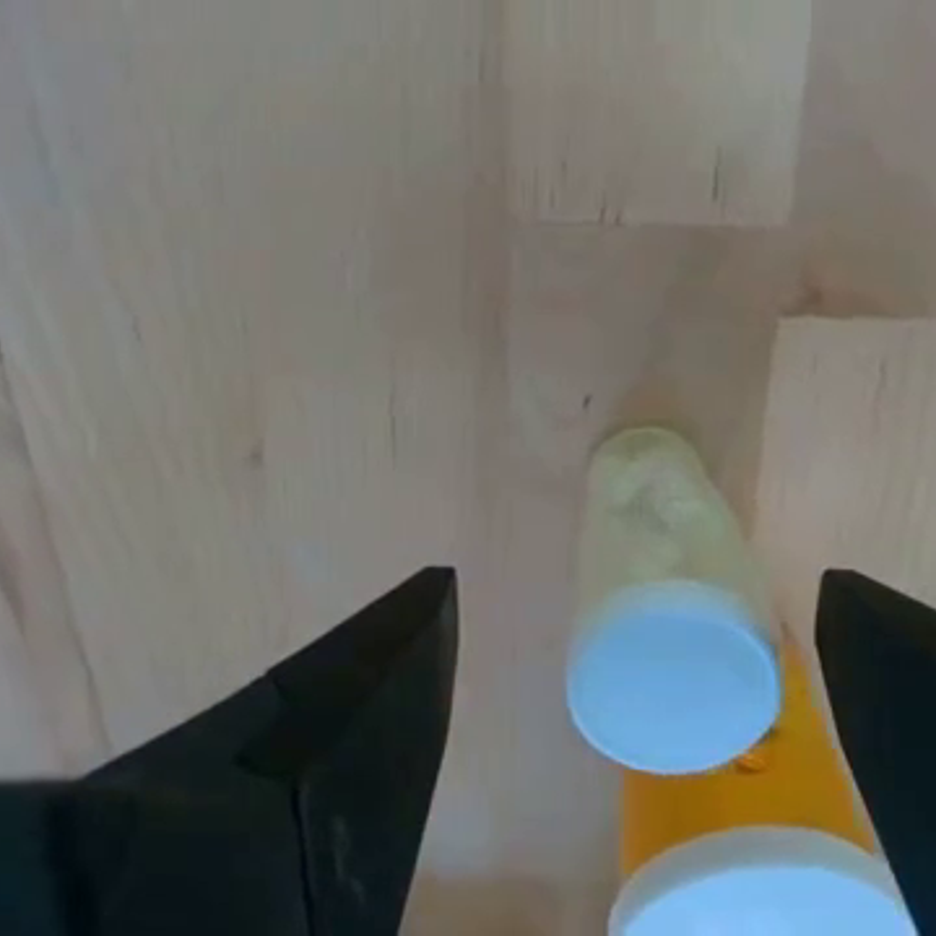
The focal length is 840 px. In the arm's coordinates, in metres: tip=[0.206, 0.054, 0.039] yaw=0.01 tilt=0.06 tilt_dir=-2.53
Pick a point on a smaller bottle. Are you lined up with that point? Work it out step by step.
Smaller bottle: at (674, 674)
Going straight down, the gripper lands at: (640, 599)
Offset right in the picture ≈ 0.004 m
Offset up in the picture ≈ -0.003 m
Picture right, in the arm's axes = (cos(yaw), sin(yaw)) = (cos(0.01), sin(0.01)) = (1.000, 0.010)
Picture up, in the arm's axes = (-sin(yaw), cos(yaw)) = (-0.010, 1.000)
Move = offset right · picture right + offset up · picture up = 0.004 · (1.000, 0.010) + (-0.003) · (-0.010, 1.000) = (0.004, -0.003) m
Goal = tip + move = (0.206, 0.054) + (0.004, -0.003) = (0.210, 0.051) m
Length of the move = √(0.004² + (-0.003)²) = 0.005 m
Lined up (within 0.02 m)? 0.005 < 0.02, so yes
